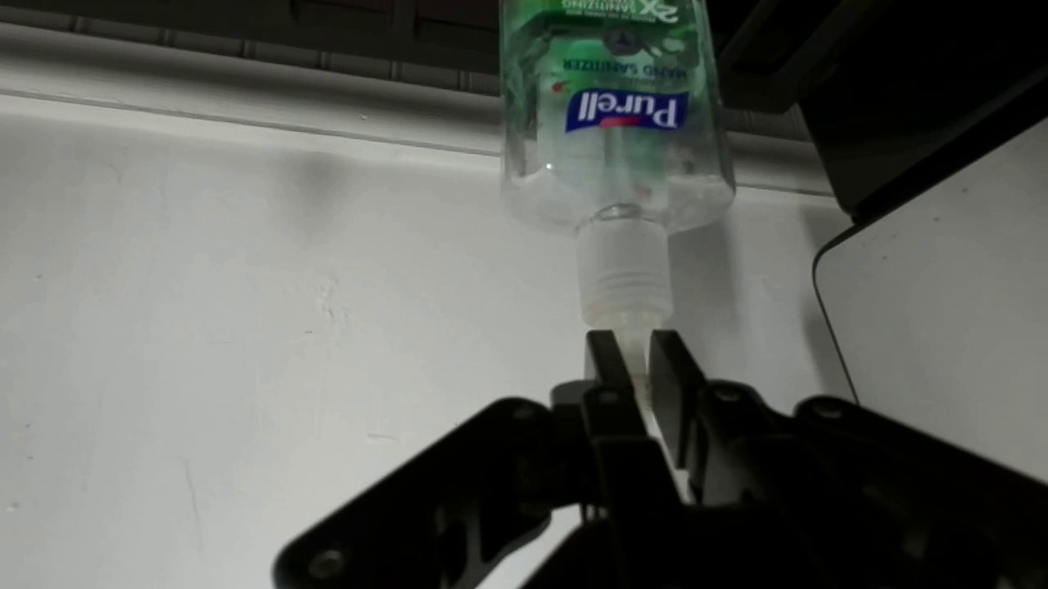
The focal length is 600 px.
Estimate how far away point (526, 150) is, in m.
0.167
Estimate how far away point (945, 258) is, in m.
0.246
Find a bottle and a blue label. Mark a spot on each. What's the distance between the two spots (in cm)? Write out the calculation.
Bottle: pixel (616, 166), depth ≈ 16.3 cm
Blue label: pixel (602, 109), depth ≈ 16.3 cm
Offset in the image plane ≈ 1.6 cm
Depth offset = 16.3 − 16.3 = 0.0 cm
Distance = √(offset in the image plane² + depth offset²) = √(1.6² + 0.0²) = 1.6 cm
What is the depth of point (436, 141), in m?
0.374
